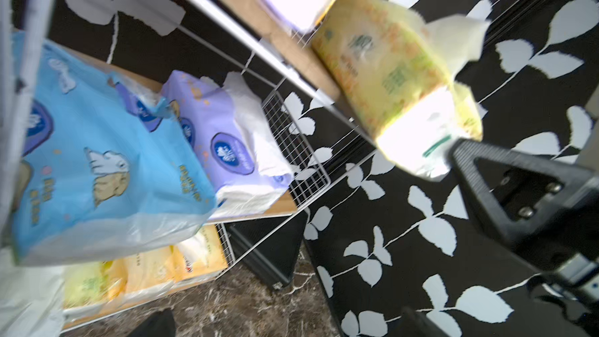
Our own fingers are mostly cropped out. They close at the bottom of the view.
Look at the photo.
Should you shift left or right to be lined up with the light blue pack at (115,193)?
Left
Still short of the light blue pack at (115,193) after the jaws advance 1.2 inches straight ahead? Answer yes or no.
Yes
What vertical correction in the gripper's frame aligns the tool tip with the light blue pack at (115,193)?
Up 1.0 inches
